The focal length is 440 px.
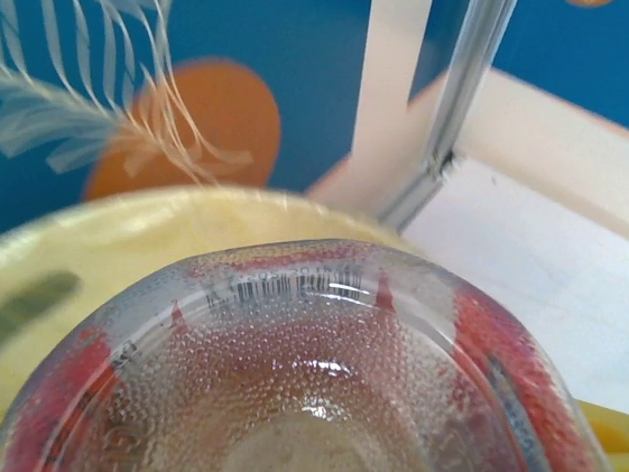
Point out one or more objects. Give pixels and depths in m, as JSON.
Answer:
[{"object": "bin", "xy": [77, 243], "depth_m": 0.195}]

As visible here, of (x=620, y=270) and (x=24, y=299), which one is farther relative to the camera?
(x=620, y=270)

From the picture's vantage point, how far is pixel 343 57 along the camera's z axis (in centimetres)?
34.3

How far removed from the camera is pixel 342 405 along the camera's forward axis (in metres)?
0.07

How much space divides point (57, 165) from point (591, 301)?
1.821 ft

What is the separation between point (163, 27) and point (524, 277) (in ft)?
1.59

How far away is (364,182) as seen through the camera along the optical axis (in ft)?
1.77

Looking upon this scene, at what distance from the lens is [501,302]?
0.51m

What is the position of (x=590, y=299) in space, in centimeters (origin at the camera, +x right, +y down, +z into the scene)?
(32.1, 7.4, 51.9)

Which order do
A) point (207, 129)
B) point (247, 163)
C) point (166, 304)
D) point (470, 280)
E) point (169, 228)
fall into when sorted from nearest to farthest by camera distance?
point (166, 304) < point (169, 228) < point (207, 129) < point (247, 163) < point (470, 280)

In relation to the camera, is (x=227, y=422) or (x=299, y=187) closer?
(x=227, y=422)

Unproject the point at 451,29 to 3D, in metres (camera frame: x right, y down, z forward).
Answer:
(0.152, -0.229, 0.489)

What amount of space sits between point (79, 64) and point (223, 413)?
16.9 centimetres

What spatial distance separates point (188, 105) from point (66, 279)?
11.1 centimetres

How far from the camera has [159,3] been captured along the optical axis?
193mm

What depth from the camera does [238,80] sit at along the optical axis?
0.856 ft

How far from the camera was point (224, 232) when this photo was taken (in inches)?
8.48

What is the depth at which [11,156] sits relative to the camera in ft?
0.58
